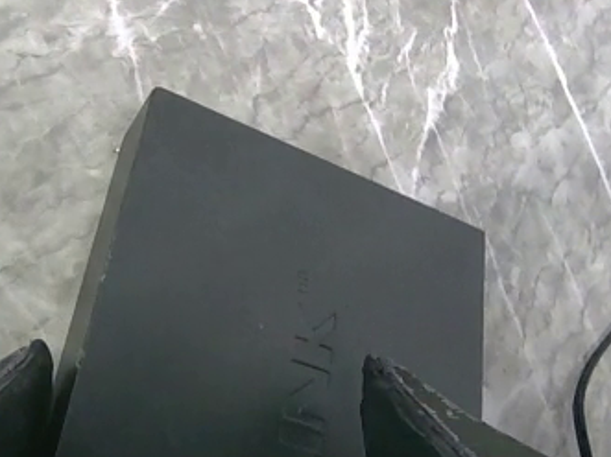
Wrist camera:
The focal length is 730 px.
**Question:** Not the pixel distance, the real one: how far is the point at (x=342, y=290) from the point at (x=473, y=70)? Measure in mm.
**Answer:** around 138 mm

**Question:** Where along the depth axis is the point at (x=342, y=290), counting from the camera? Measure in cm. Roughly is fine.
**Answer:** around 17 cm

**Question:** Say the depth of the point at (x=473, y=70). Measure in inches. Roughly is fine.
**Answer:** around 11 in

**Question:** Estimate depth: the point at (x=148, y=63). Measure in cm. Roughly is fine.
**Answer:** around 20 cm

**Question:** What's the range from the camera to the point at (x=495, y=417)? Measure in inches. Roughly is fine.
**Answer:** around 8 in

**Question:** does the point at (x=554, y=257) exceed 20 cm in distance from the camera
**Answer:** yes

